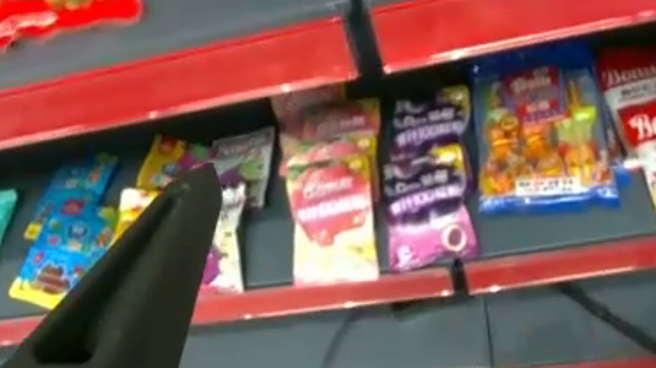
Where along the depth axis is point [29, 66], counting from the camera?
Maybe 42.4 centimetres.
Where along the depth axis is point [388, 161], counting from the camera?
Maybe 76.1 centimetres.
Where along the depth axis is point [329, 128], counting from the camera?
Maybe 80.9 centimetres.
